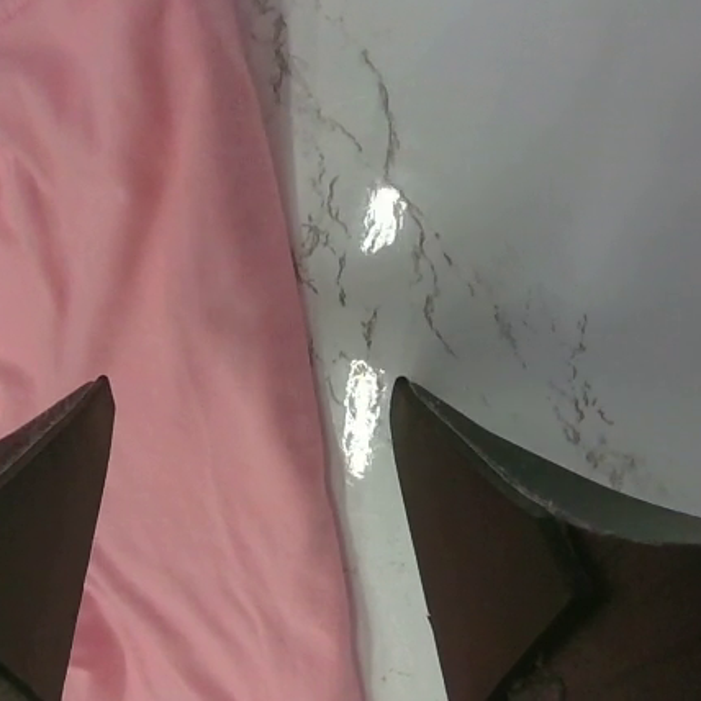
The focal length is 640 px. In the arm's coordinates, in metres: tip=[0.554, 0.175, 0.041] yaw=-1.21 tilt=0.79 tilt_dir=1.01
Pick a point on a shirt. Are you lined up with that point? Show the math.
Shirt: at (81, 275)
Going straight down, the gripper lands at: (288, 374)
Gap right in the picture ≈ -0.069 m
Gap up in the picture ≈ 0.019 m
Picture right, in the arm's axes = (cos(yaw), sin(yaw)) = (cos(-1.21), sin(-1.21)) = (0.353, -0.936)
Picture up, in the arm's axes = (-sin(yaw), cos(yaw)) = (0.936, 0.353)
Move = gap right · picture right + gap up · picture up = -0.069 · (0.353, -0.936) + 0.019 · (0.936, 0.353) = (-0.007, 0.071) m
Target = tip + move = (0.554, 0.175) + (-0.007, 0.071) = (0.547, 0.246) m
Length of the move = √((-0.007)² + 0.071²) = 0.071 m
Lined up (within 0.02 m)? 0.071 ≥ 0.02, so no
